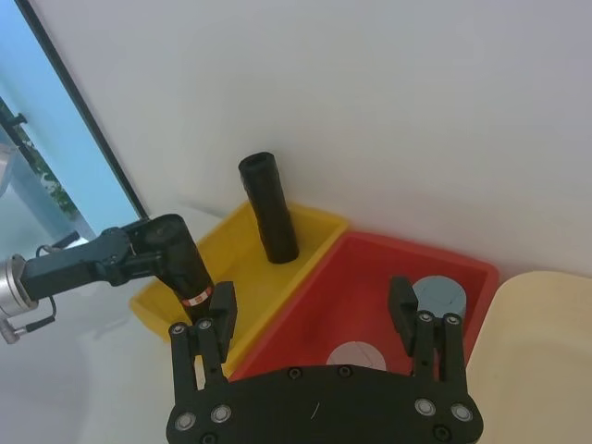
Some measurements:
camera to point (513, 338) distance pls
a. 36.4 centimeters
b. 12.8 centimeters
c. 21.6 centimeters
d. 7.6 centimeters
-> a
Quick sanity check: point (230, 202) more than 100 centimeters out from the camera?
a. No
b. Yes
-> a
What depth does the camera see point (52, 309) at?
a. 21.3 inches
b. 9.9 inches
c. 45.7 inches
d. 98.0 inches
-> a
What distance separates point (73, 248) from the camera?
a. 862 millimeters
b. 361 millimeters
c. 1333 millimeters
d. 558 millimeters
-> b
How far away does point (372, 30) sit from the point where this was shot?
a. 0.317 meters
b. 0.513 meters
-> a
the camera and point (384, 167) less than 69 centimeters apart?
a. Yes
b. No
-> a
